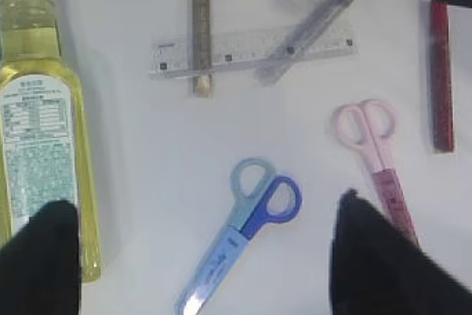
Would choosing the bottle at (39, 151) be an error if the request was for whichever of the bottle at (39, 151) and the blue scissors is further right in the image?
yes

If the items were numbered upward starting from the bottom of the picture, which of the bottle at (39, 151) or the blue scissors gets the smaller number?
the blue scissors

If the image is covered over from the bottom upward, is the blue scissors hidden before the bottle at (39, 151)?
yes

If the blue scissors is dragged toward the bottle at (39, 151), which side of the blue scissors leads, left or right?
left

